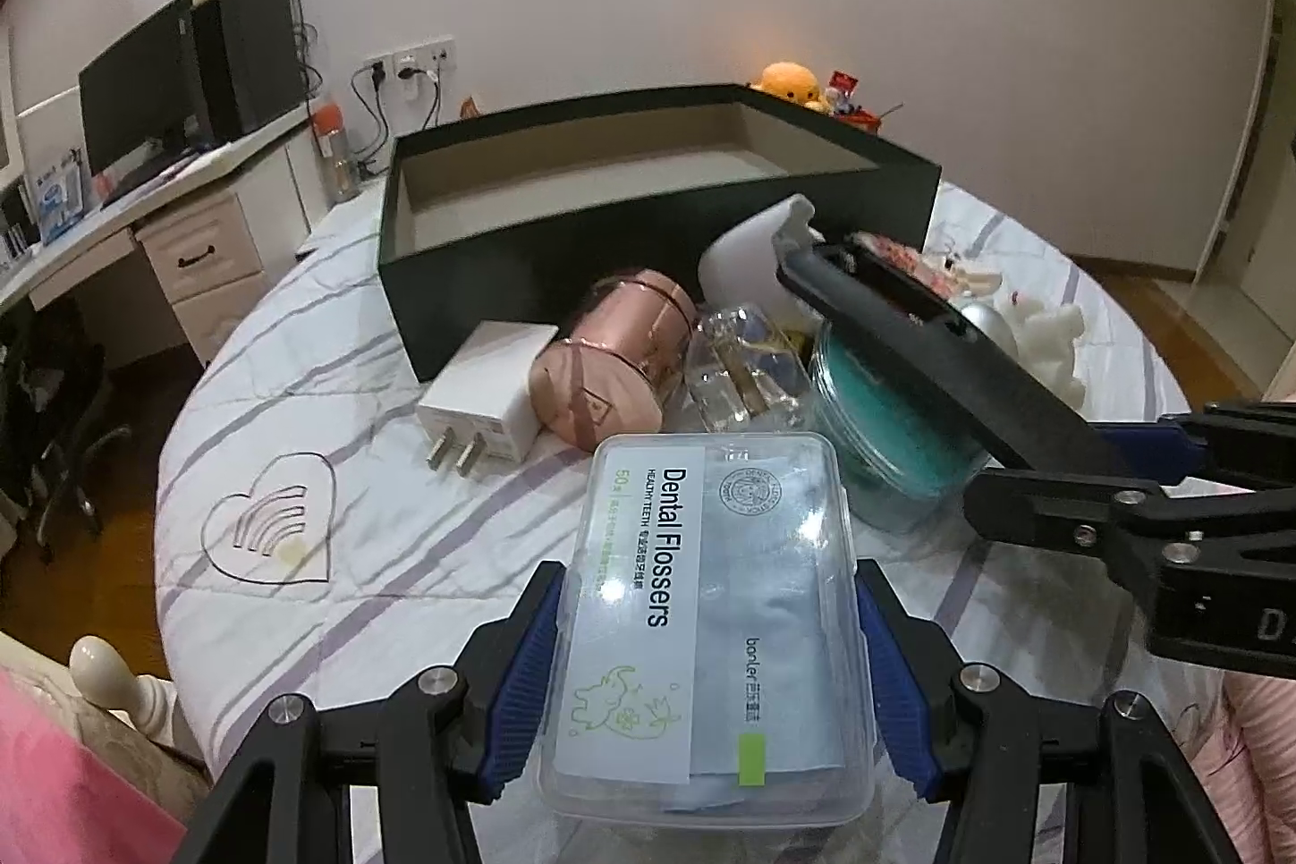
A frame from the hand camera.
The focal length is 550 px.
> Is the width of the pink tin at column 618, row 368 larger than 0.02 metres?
Yep.
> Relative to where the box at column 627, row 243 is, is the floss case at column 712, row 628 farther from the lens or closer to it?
Closer.
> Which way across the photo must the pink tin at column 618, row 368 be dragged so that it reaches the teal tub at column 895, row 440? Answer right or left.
Right.
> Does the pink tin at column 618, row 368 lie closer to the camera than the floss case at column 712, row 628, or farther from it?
Farther.
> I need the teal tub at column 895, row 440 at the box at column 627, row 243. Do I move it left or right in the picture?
Left.
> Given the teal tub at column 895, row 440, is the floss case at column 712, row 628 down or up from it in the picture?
Down.
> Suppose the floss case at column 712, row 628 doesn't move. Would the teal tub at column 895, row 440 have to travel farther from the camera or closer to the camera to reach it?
Closer.
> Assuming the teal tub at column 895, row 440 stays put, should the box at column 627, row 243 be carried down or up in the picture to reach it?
Down.
